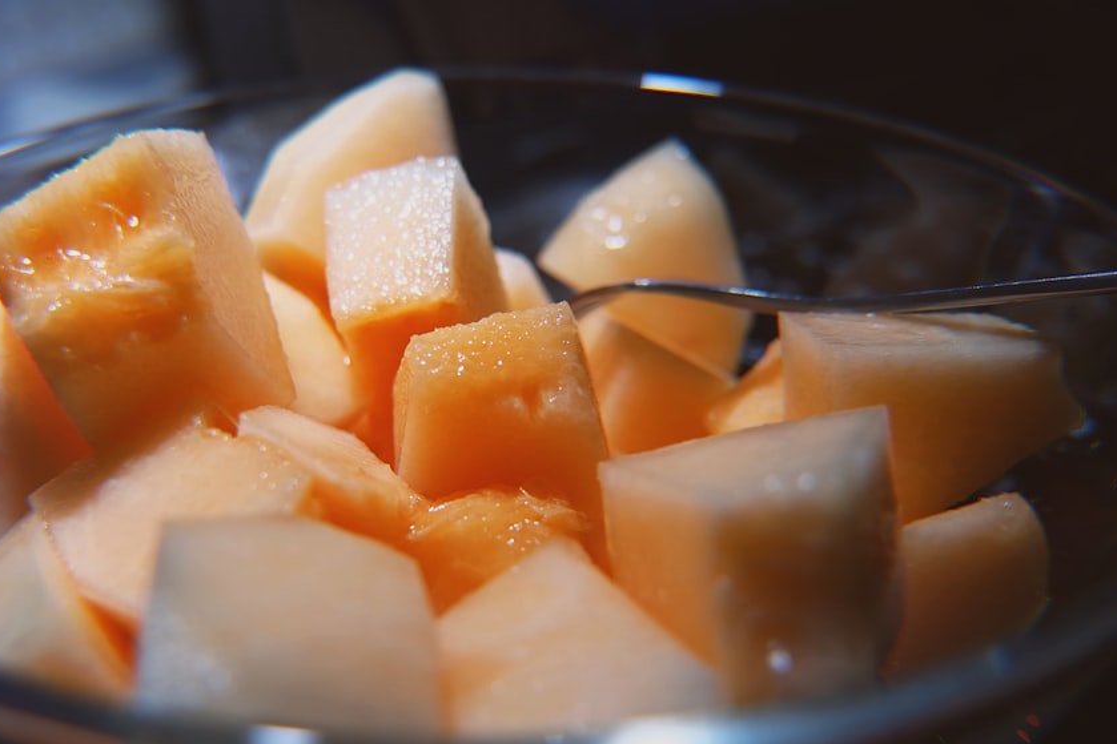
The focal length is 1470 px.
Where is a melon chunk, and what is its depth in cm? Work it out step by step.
Position in the image: (136, 286)
Edges: (56, 177), (229, 411)
Size in pixels = sqrt((229 - 56)^2 + (411 - 177)^2) = 291 px
Actual size: about 3.1 cm
Distance from the camera = focal length * actual size / size in pixels = 1470 * 3.1 / 291 = 15.7 cm
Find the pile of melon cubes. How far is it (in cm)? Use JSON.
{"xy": [447, 451], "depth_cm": 16.1}
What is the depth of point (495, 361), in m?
0.161
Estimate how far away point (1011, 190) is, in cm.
20.2
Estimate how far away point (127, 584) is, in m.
0.141
